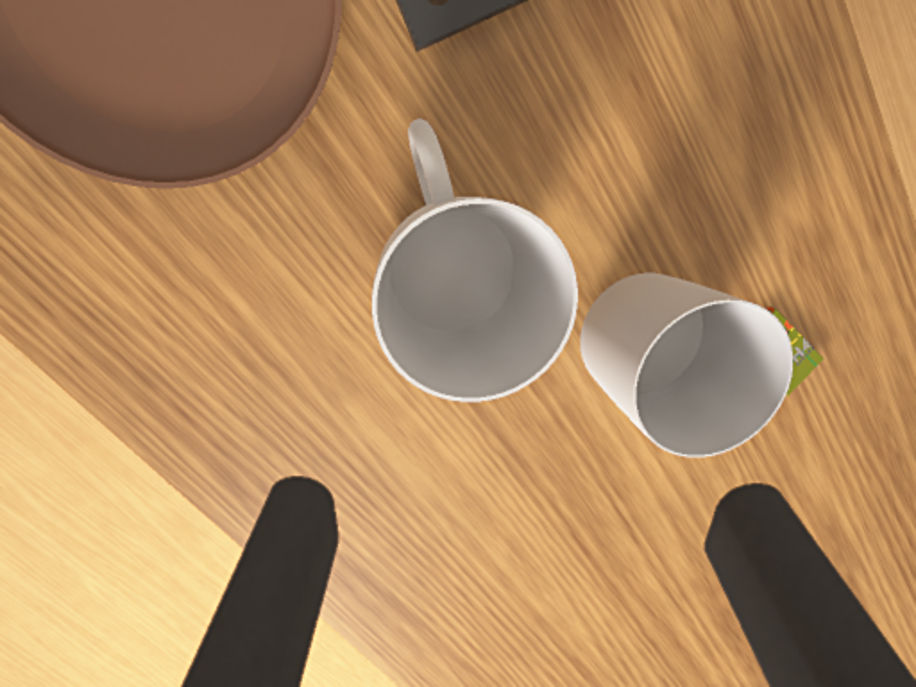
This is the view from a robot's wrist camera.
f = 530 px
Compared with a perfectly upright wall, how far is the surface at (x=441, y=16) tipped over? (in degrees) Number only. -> 90
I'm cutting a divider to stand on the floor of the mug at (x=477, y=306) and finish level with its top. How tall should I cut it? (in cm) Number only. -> 8
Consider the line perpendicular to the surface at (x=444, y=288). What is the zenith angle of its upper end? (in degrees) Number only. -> 0
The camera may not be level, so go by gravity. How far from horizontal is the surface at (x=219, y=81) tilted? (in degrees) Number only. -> 0
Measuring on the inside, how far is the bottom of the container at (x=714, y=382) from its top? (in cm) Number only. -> 8
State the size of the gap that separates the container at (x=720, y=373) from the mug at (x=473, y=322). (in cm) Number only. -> 5
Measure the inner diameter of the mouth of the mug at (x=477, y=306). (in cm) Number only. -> 9
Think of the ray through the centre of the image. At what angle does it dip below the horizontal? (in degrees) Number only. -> 70
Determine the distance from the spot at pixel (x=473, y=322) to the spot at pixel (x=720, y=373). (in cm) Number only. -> 16
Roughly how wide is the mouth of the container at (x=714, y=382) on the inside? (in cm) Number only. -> 9
